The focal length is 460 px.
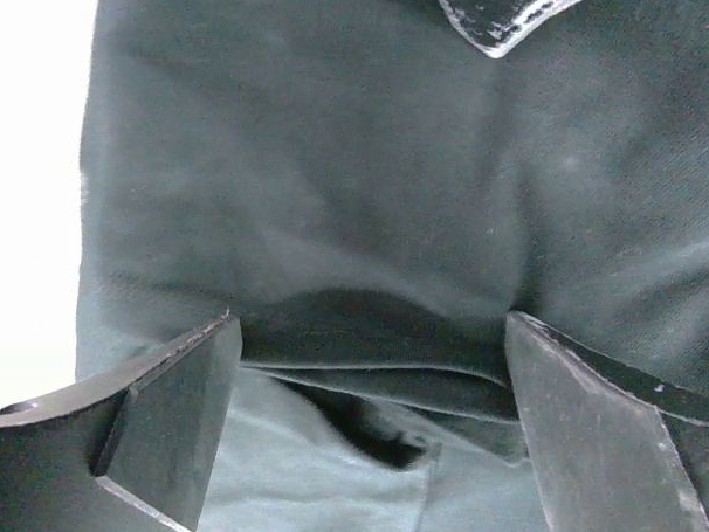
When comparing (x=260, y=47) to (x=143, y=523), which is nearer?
(x=143, y=523)

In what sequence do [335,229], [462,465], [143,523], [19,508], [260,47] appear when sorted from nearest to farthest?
[19,508], [143,523], [260,47], [335,229], [462,465]

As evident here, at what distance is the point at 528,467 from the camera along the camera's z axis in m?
0.163

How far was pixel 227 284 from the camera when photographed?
151mm

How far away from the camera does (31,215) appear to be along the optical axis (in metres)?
0.184

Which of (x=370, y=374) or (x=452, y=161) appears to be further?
(x=370, y=374)

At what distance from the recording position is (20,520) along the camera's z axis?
0.063m

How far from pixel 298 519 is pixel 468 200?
20.5 cm

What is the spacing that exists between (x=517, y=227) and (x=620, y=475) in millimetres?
66

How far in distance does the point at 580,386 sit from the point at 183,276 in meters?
0.119

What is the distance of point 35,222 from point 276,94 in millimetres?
129

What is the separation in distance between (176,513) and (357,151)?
0.098 meters

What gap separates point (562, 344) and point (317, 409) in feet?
0.311

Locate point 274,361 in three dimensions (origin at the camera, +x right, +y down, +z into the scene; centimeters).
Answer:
(-2.7, 3.2, 15.4)

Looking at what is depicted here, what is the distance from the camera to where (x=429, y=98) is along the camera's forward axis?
0.372 feet

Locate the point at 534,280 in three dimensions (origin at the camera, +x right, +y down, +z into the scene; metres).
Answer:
(0.052, 0.004, 0.130)

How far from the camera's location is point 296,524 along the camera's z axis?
248mm

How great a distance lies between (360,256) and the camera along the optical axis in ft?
0.457

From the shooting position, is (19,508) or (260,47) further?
(260,47)

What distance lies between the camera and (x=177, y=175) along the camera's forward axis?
13.6 cm

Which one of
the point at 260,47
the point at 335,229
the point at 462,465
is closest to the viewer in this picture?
the point at 260,47

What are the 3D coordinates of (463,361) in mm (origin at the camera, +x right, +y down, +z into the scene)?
(35, 30, 144)

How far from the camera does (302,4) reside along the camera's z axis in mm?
107
